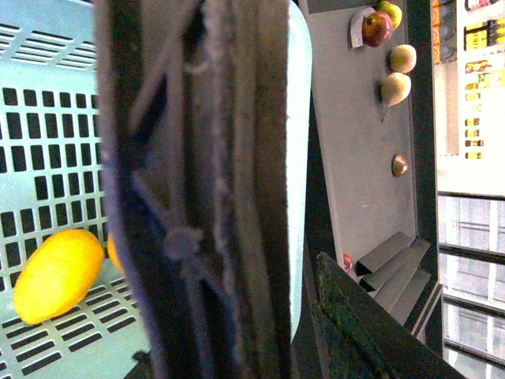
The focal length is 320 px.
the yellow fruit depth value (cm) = 27.2
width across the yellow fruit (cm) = 6.0
